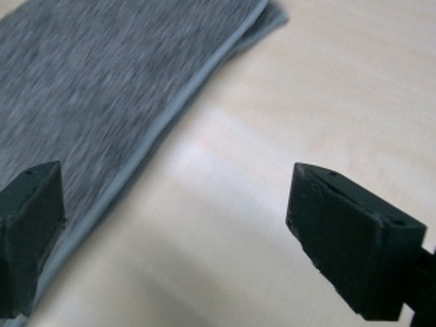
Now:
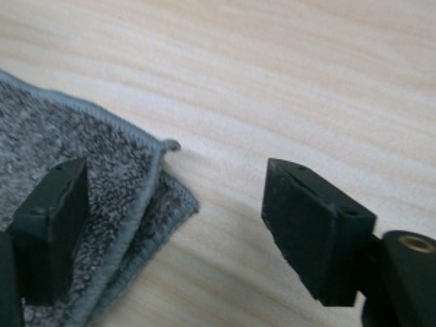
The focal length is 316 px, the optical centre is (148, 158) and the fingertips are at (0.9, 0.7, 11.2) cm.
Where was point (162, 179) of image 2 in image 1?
[270, 1]
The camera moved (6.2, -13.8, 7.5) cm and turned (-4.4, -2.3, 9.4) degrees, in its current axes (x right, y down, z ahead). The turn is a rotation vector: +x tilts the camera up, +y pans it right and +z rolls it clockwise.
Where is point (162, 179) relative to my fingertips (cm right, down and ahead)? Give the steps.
Same point in image 1: (270, 1)
Lens distortion: small
Corrected for the turn = (270, 1) rotated by (4.4, 2.3, -9.4) degrees = (259, -54)
Shift in y = -54 - 179 = -233 px
Pixels from centre = -54 - 158 = -212 px
Depth = (focal length * move down - pixels from centre * move ahead) / shift = (316 * (-13.8) - (-212) * 7.5) / (-233) = (-4360.8 - (-1590)) / (-233) = -2770.8 / (-233) = 11.9 cm
Right of the camera = (x - centre x) * depth / focal length = (162 - 148) * 11.9 / 316 = 0.5 cm
Down from the camera = (y - centre y) * depth / focal length = (179 - 158) * 11.9 / 316 = 0.8 cm
From the fingertips = (right, down, depth) - fingertips = (0.5, 0.8, 11.9) - (0.9, 0.7, 11.2) = (-0.4, 0.1, 0.7) cm
Between the fingers? maybe
